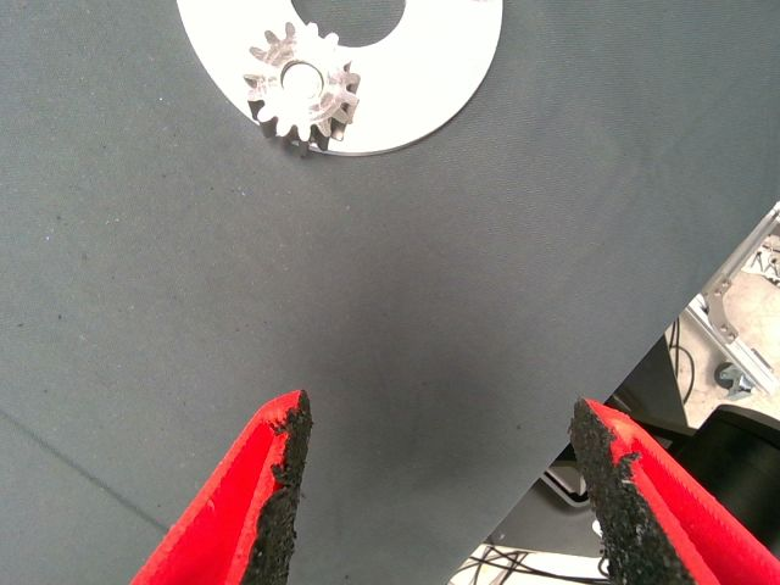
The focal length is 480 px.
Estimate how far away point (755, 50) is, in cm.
24.3
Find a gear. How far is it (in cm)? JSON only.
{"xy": [301, 94], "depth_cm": 17.7}
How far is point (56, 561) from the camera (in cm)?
19.4
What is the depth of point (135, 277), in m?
0.193
